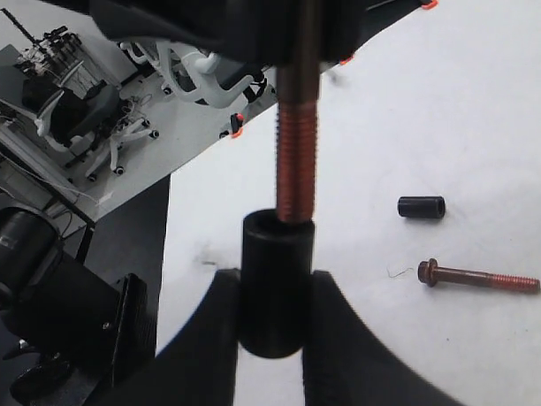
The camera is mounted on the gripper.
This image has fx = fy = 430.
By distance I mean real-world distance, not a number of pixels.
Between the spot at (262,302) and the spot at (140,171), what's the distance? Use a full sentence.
The spot at (140,171) lies at a distance from the spot at (262,302) of about 218.8 cm.
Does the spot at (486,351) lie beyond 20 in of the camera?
No.
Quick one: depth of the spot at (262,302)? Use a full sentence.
In camera coordinates, the spot at (262,302) has a depth of 10.6 cm.
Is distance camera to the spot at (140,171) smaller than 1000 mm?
No.
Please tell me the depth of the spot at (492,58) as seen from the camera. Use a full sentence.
The depth of the spot at (492,58) is 43.2 cm.
